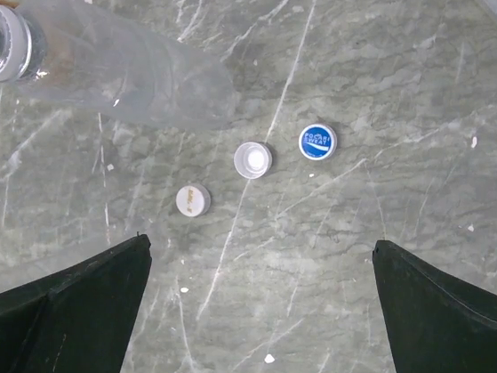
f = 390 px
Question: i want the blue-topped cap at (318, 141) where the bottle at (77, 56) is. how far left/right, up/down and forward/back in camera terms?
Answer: 5.0 inches left / 0.8 inches up / 5.2 inches back

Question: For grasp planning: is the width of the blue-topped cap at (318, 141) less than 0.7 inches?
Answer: Nope

